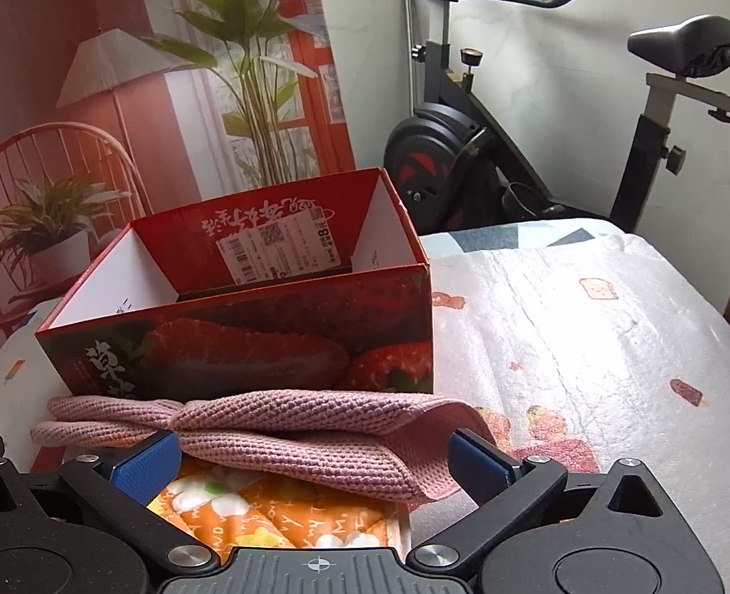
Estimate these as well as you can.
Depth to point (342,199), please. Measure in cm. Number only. 45.6
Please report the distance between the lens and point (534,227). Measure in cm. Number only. 58.2
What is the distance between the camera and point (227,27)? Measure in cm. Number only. 71.3
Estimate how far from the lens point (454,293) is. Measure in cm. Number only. 45.5
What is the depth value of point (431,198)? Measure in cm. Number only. 117.6
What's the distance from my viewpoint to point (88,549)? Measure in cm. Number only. 4.6
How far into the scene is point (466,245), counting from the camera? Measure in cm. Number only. 55.6
